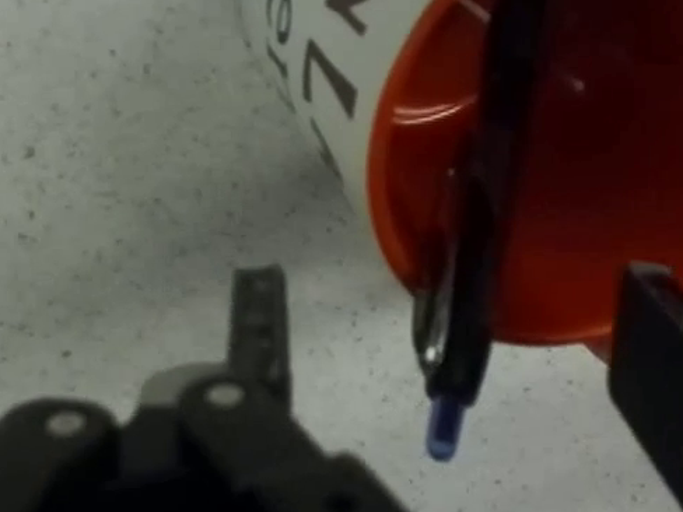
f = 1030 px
how far apart the mug seen at (661,95) and the pen seen at (489,179)
[m]
0.053 m.
Tell me how far into the scene the mug seen at (661,95) sits, measured from the camera. [m]
0.216 m.
How far does the camera sit from pixel (98,358)? [m]
0.280 m.
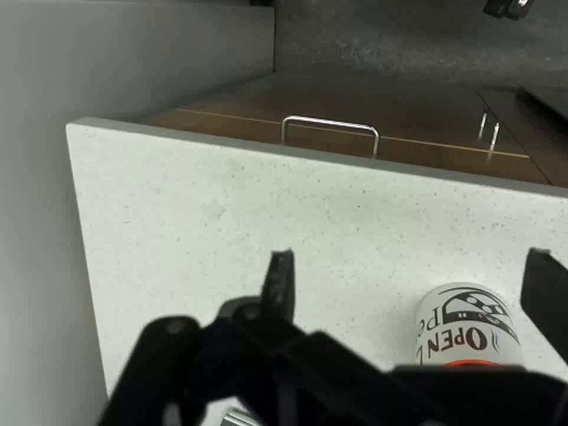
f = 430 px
how far apart the container seen at (466,325) and pixel (342,32)
[m]
1.070 m.
Tell me how far into the scene pixel (330,402) sits, measured from the camera. [m]
0.081 m.
How far does the camera sit from pixel (60,277)? [m]
0.528 m.
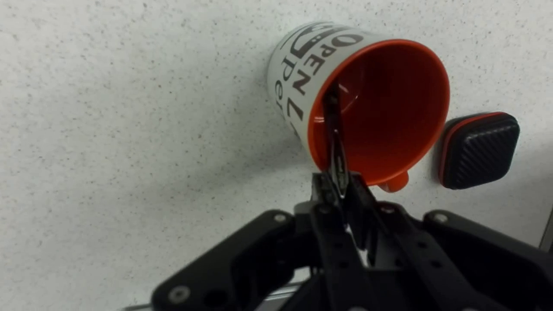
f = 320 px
how far apart pixel (487,89) and the thin dark pen seen at (333,125)
[m]
0.216 m.
Tell me how far into the scene the thin dark pen seen at (333,125) sits, measured from the camera. [m]
0.173 m.
How far does the camera sit from pixel (303,224)? [m]
0.126 m.
